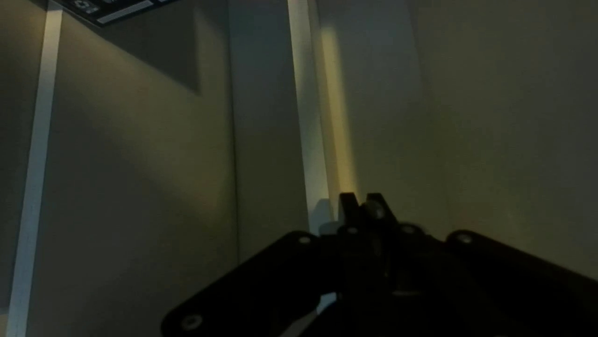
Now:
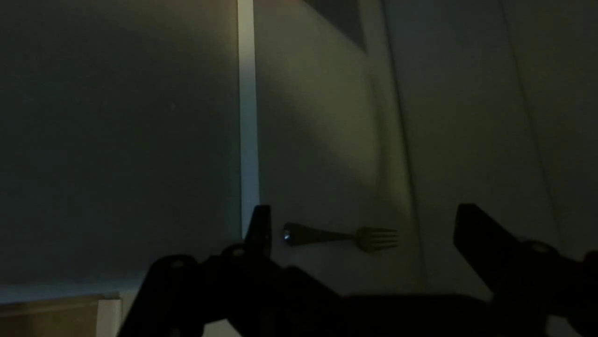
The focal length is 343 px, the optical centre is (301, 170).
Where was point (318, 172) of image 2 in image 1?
[118, 206]
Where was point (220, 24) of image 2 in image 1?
[15, 71]
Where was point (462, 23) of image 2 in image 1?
[288, 77]
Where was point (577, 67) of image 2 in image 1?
[358, 129]
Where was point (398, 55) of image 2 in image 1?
[236, 93]
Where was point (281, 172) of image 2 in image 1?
[70, 210]
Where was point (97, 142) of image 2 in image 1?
out of view
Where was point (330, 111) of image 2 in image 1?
[143, 149]
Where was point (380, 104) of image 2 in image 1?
[208, 138]
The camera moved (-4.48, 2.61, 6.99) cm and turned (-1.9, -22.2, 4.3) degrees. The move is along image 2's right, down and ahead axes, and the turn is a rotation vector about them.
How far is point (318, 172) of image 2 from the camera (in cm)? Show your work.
In image 1: (118, 206)
Lens distortion: small
With the camera's turn undone = (118, 206) rotated by (1.9, 22.2, -4.3) degrees = (268, 198)
Shift in x = 268 - 318 = -50 px
Pixels from centre = 268 - 301 = -33 px
Depth = (focal length * move right - pixels from centre * move ahead) / shift = (343 * (-4.48) - (-33) * 6.99) / (-50) = (-1536.64 - (-230.67)) / (-50) = -1305.97 / (-50) = 26.1 cm
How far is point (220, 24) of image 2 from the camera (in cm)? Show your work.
In image 1: (15, 71)
Lens distortion: small
With the camera's turn undone = (15, 71) rotated by (1.9, 22.2, -4.3) degrees = (185, 93)
Shift in y = 93 - 24 = 69 px
Pixels from centre = 93 - 170 = -77 px
Depth = (focal length * move down - pixels from centre * move ahead) / shift = (343 * 2.61 - (-77) * 6.99) / 69 = (895.23 - (-538.23)) / 69 = 1433.46 / 69 = 20.8 cm
